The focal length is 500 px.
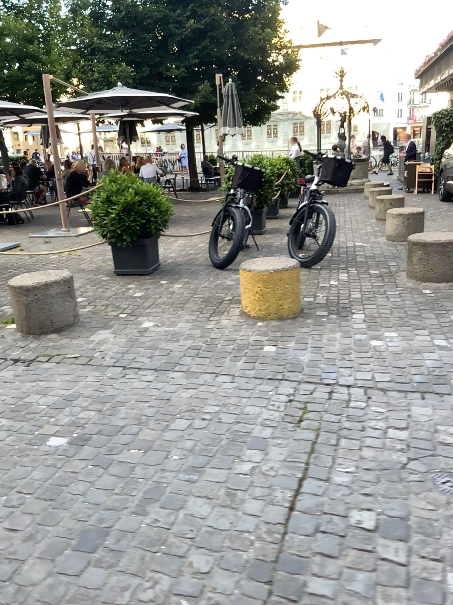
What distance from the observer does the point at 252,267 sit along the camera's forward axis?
4035 millimetres

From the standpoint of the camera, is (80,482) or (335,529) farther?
(80,482)

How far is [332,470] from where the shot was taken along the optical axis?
2.09m

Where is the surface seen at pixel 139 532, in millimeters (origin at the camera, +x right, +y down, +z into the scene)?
(-307, 837, 1791)

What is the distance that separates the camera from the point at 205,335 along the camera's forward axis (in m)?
3.77

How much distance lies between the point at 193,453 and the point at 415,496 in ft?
3.07

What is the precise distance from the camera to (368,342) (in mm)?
3490

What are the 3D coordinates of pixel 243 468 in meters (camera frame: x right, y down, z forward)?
(0.07, 0.73, 2.14)

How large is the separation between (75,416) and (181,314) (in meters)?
1.75

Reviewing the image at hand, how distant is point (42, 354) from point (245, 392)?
1.61 m

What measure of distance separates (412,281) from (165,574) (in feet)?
12.8

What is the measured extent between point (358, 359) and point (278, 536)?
170 cm

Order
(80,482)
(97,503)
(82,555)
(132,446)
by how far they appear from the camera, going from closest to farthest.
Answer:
(82,555), (97,503), (80,482), (132,446)

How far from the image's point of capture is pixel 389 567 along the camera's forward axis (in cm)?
159

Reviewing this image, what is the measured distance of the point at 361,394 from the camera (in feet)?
9.07

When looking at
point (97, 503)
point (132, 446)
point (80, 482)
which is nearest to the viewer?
point (97, 503)

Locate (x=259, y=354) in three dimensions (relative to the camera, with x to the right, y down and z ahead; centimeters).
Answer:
(23, 39, 339)

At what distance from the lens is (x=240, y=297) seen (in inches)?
159

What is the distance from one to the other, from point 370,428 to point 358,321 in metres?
1.58

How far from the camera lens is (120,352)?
11.7ft

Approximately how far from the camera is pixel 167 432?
2.46m

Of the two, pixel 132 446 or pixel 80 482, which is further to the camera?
pixel 132 446
